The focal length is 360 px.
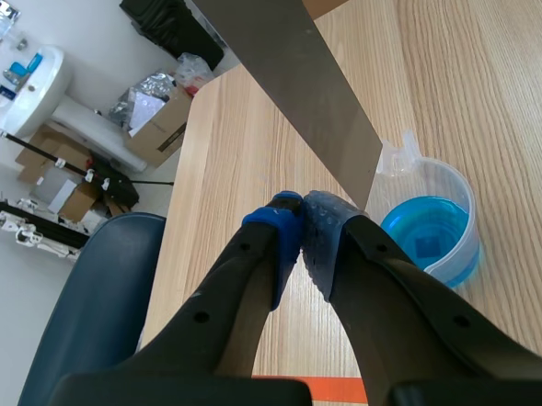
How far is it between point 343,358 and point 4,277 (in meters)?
1.902

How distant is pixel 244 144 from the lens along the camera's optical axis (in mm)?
556

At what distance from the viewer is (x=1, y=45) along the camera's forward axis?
1.878 m

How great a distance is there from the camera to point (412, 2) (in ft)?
1.568

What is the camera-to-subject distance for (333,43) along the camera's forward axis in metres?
0.538

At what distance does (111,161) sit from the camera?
2.353m

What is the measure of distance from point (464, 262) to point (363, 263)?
0.197m

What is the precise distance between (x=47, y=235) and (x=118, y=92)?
1.072 metres

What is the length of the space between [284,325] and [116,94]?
7.488 ft

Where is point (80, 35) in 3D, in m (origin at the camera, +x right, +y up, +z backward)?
(-1.071, 0.946, -2.032)

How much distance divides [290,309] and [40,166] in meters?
2.259

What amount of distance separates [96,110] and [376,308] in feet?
8.243

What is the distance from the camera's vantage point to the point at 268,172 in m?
0.494

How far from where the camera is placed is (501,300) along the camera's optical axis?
27.2cm

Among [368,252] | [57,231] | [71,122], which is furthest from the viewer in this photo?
[71,122]

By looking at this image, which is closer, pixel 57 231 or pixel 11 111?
pixel 57 231

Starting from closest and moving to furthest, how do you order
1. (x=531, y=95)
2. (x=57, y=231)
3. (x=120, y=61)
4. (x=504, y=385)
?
(x=504, y=385) → (x=531, y=95) → (x=57, y=231) → (x=120, y=61)

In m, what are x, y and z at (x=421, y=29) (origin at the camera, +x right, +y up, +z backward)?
(0.185, 0.213, -0.447)

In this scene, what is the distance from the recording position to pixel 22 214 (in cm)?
155.9

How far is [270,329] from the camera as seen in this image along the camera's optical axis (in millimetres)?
380

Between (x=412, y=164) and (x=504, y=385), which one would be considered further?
(x=412, y=164)

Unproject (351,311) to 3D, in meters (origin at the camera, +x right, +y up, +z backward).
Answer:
(0.022, -0.030, -0.100)

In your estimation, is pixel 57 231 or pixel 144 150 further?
pixel 144 150
